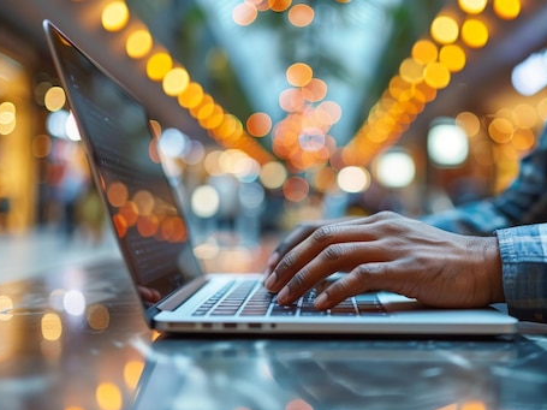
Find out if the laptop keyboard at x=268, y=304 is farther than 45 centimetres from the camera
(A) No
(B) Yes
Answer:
(B) Yes
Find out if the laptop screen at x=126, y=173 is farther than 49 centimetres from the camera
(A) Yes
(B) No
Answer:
(A) Yes
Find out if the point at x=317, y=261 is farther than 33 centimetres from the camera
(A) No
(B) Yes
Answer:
(B) Yes
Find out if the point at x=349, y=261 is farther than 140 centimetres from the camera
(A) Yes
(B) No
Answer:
(B) No
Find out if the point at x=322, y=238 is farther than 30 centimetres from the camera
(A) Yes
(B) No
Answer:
(A) Yes
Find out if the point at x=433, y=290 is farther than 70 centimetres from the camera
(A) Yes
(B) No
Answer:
(B) No
